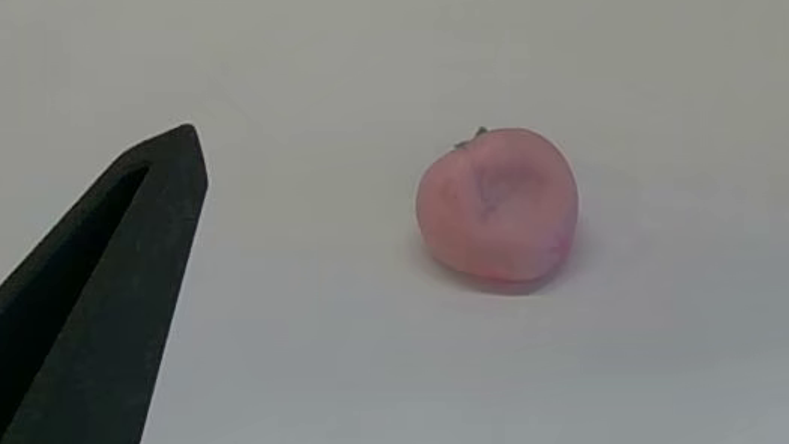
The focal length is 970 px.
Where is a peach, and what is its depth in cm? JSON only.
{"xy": [498, 206], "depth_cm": 35.4}
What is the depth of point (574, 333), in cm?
35.7
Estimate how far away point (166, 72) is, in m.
0.514
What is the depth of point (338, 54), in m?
0.522
